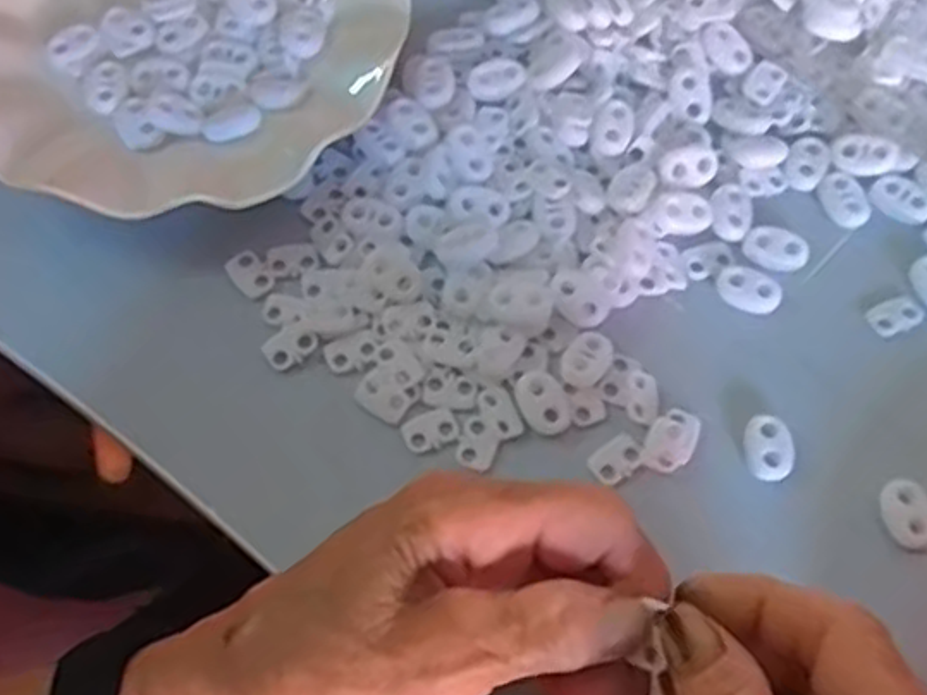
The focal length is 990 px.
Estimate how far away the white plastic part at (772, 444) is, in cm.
32.2
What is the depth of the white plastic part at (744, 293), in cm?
34.3
